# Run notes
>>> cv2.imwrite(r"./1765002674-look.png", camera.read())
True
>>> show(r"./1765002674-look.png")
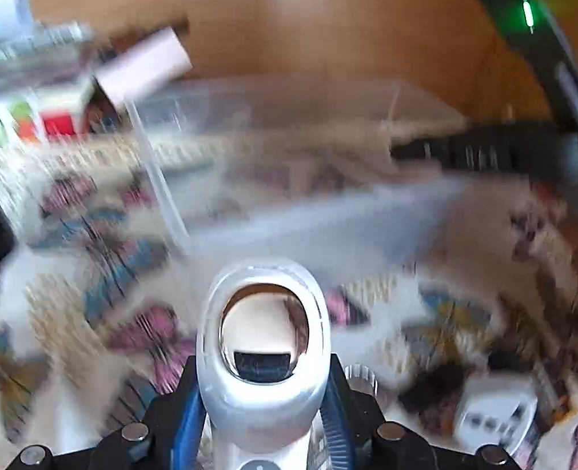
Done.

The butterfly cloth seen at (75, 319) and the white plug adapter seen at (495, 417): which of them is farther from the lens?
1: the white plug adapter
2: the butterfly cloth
2
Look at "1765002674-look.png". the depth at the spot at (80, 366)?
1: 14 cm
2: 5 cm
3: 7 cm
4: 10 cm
1
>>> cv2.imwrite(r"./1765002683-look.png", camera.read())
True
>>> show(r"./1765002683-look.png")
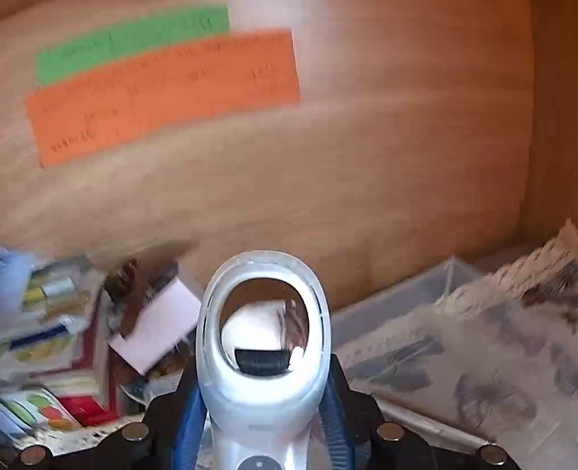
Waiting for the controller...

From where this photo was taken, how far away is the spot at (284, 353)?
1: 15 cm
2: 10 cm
2
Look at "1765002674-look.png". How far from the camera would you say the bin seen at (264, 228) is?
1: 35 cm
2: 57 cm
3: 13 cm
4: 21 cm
3
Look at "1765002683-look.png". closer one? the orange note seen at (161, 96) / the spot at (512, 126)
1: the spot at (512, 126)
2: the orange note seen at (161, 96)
2
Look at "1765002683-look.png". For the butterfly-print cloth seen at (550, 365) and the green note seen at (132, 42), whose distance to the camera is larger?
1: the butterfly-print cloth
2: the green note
1
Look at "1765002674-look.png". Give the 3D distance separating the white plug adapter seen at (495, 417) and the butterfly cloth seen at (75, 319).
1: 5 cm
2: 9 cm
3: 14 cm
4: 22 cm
4
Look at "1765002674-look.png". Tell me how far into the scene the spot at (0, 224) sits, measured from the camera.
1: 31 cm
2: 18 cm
2
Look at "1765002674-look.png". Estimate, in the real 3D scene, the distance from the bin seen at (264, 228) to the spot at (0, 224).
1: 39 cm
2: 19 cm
2
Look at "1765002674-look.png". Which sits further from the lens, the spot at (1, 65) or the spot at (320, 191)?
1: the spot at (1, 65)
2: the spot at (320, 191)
2
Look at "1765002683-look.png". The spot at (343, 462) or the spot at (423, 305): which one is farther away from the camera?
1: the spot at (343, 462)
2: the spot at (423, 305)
2
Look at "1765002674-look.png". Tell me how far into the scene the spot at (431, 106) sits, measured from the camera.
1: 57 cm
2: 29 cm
2
